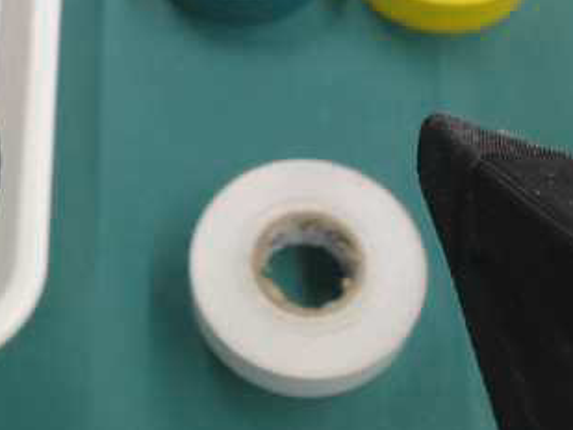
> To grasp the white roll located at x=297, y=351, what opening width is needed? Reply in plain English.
Roughly 76 millimeters.
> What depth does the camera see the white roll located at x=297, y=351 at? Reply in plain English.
Roughly 374 millimeters.
